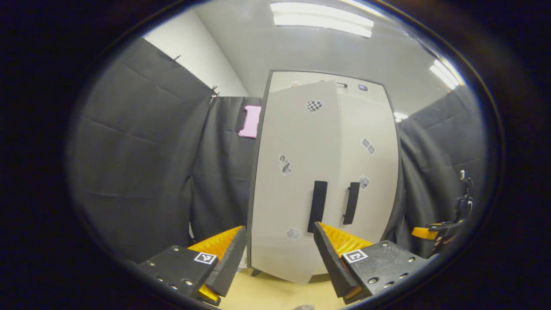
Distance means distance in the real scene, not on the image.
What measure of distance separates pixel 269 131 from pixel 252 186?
8.53 inches

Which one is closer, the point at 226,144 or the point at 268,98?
the point at 268,98

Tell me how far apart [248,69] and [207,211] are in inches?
89.27

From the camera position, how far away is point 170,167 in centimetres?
73.2

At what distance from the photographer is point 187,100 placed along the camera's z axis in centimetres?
83.4

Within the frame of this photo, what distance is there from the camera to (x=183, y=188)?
82.6cm

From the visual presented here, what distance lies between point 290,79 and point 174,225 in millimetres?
1219

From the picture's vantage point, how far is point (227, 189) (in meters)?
0.943

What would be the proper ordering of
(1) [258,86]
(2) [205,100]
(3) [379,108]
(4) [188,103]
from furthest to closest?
1. (1) [258,86]
2. (2) [205,100]
3. (4) [188,103]
4. (3) [379,108]

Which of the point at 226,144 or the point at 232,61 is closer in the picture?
the point at 226,144

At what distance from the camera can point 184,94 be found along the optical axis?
0.784m

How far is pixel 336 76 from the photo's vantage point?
0.465 meters

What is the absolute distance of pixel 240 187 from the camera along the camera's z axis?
95.5 cm

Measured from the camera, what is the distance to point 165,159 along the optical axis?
69.2 centimetres

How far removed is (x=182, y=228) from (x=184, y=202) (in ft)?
0.786

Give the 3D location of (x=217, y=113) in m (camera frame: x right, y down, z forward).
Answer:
(-0.507, -0.436, 1.075)

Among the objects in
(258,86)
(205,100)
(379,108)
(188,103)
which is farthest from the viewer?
(258,86)

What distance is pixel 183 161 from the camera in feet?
2.788

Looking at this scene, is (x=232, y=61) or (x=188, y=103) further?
(x=232, y=61)

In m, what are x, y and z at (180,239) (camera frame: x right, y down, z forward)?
(-0.713, 0.695, 0.661)

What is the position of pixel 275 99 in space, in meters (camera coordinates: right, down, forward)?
(0.001, -0.247, 0.470)

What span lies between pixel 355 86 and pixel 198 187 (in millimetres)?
1206

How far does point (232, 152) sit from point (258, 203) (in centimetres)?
67.5
